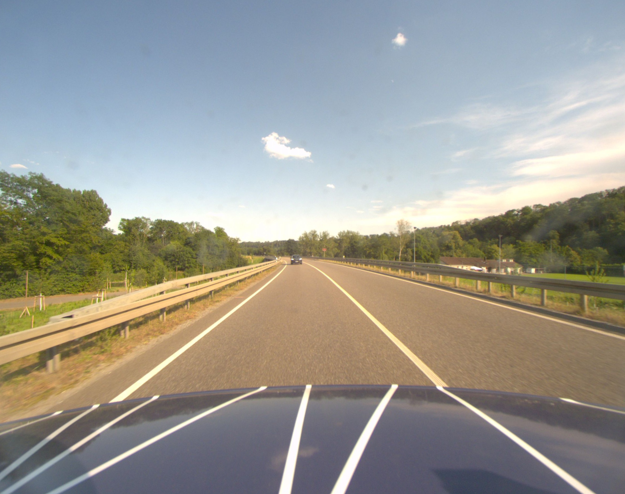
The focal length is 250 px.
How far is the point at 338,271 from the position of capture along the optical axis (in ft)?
70.4

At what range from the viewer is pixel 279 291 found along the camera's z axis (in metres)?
11.7

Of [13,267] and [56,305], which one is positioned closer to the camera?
[56,305]

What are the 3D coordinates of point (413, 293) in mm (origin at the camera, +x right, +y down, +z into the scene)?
(3885, 1767, 9684)

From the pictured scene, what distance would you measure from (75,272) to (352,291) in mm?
52655

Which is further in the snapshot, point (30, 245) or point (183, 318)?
point (30, 245)

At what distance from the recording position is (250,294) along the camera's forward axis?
1109 centimetres

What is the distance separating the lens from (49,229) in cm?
3974

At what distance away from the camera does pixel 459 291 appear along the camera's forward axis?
10.0m

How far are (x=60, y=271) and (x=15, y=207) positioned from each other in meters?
13.1

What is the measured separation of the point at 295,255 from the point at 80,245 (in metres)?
35.8

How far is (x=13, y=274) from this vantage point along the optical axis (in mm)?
35638

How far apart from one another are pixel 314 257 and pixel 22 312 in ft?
190

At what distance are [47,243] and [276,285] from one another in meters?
48.4

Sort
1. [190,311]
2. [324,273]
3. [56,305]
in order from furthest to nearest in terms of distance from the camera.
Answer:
[56,305], [324,273], [190,311]

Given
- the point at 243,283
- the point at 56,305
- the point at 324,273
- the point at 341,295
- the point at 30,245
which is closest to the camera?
the point at 341,295

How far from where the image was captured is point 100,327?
3942mm

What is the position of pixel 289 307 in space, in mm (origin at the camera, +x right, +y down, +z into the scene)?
(-725, 1937, 8047)

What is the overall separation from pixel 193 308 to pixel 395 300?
6.82 metres

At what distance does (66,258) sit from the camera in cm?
4587

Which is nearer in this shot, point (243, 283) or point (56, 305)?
point (243, 283)

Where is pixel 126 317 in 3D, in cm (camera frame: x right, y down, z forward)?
(-334, 127, 447)

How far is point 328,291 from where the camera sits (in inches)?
428
